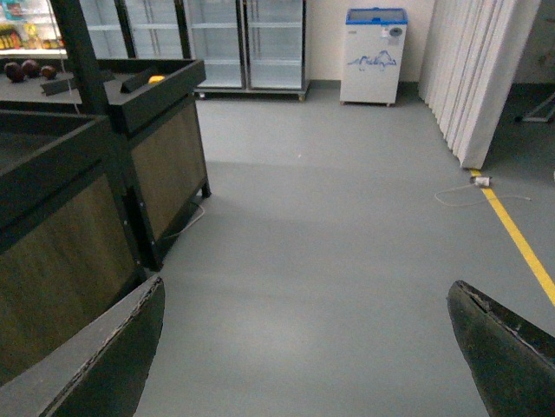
Work out how far the surface at (499, 391) is from the camera's viewpoint. (in centimetres) Digits only.
8.0
Tell me the distance from the viewpoint to the surface at (109, 343). (in centimetres) Digits only.
7.2
Estimate how far from the lens the surface at (106, 361) is. (in centimetres) Digits only.
7.1
What distance is there between the surface at (7, 304) and the surface at (109, 343) (centimetres)? Digits only.
91.5
